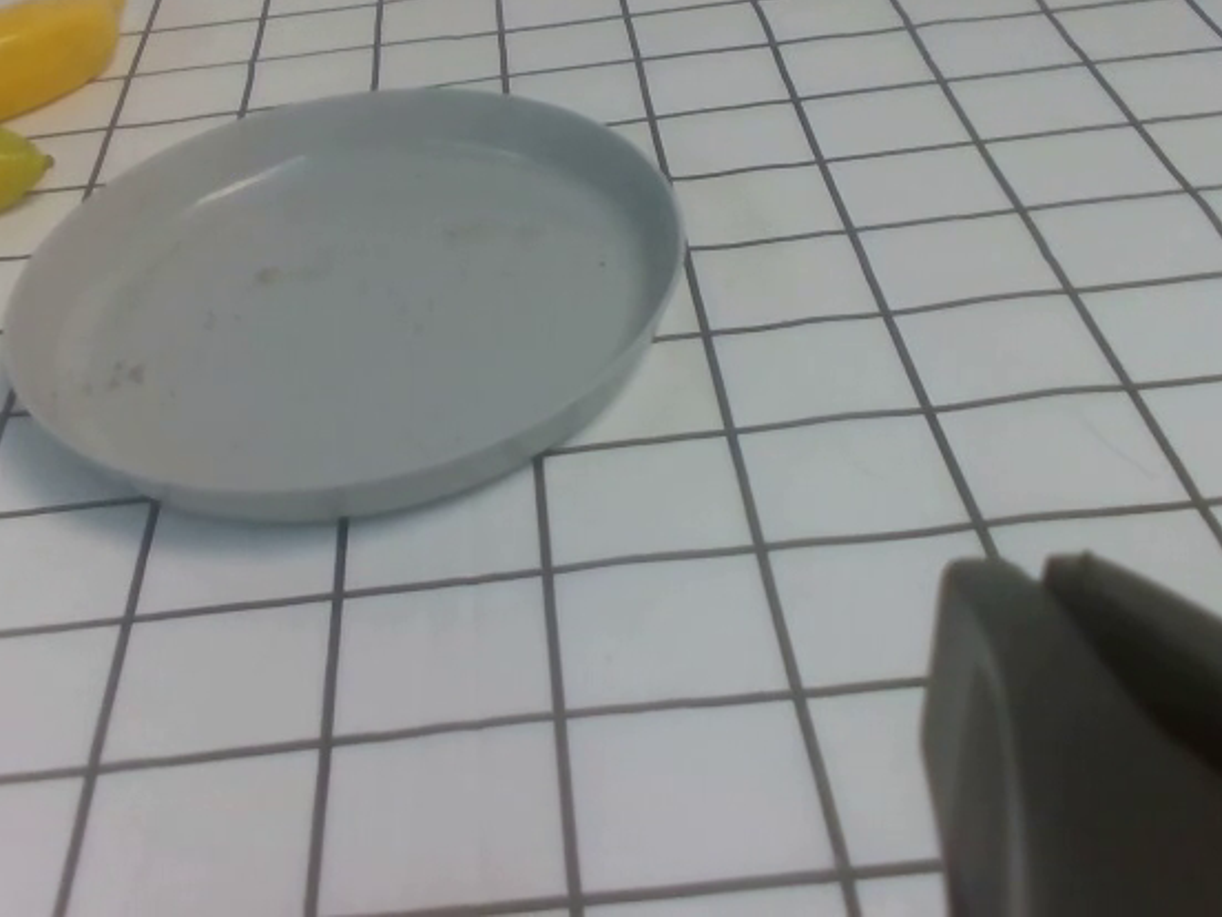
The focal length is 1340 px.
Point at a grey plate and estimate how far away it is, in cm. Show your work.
Position in the image: (342, 306)
Edge pixels: (12, 373), (683, 239)
Apparent span = √((683 − 12)² + (373 − 239)²) = 684 px
True span ≈ 18.6 cm
Depth = focal length × true span ÷ apparent span = 1340 × 18.6 ÷ 684 = 36.4 cm
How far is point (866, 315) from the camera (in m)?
0.368
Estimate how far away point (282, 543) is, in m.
0.325
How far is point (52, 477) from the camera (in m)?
0.353
